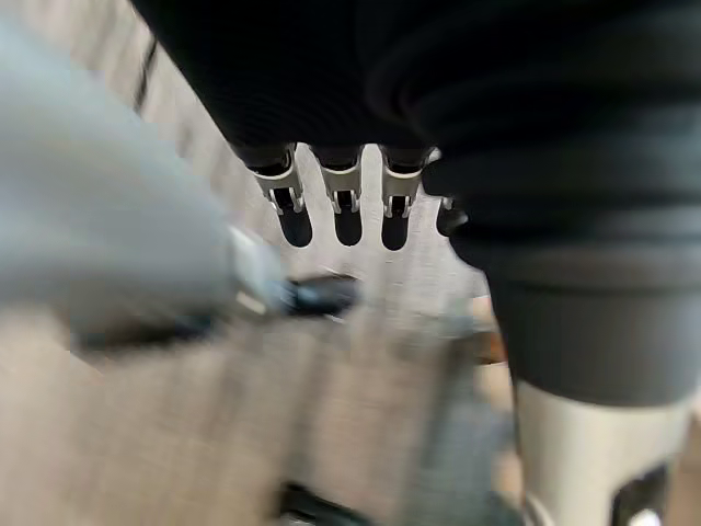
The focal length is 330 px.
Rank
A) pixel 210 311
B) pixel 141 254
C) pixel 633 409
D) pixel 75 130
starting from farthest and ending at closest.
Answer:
pixel 210 311 > pixel 141 254 > pixel 75 130 > pixel 633 409

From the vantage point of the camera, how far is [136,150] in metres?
0.13

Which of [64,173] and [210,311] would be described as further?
[210,311]

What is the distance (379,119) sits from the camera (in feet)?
0.26

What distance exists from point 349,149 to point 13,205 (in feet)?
0.34

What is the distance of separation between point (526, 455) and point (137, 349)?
0.21 metres

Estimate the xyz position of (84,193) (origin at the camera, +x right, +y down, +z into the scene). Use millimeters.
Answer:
(-93, -27, 111)

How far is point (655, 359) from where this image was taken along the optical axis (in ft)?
0.17

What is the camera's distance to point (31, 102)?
90 millimetres

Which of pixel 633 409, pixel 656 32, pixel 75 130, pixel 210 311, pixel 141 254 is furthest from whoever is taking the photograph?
pixel 210 311

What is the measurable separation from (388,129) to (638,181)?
56 millimetres

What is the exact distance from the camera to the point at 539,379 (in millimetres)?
63

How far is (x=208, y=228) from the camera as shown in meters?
0.18

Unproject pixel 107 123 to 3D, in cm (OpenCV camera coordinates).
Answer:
(-8.8, -5.2, 11.4)

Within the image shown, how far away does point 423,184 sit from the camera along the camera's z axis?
74mm

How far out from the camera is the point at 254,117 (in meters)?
0.08

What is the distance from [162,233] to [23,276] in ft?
0.17

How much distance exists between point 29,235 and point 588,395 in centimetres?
15.0

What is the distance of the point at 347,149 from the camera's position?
121 millimetres

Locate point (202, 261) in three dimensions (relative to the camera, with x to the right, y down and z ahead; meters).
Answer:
(-0.088, -0.007, 0.182)

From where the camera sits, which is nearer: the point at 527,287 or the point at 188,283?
the point at 527,287

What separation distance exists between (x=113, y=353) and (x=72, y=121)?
13.7cm

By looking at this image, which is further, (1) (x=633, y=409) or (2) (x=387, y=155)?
(2) (x=387, y=155)
